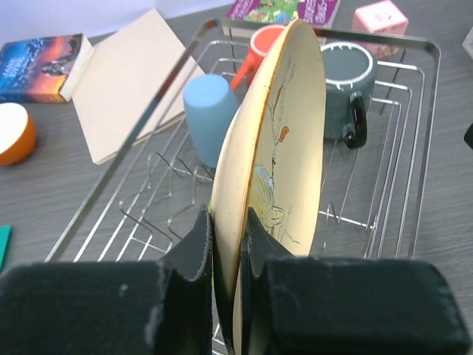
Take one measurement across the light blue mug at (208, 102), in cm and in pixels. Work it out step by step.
Actual span ≈ 9.2 cm
Edges: (193, 144), (219, 76)
Apparent span = √((219 − 193)² + (144 − 76)²) = 73 px
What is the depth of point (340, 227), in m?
0.36
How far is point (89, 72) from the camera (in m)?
0.57
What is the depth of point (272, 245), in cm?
9.5
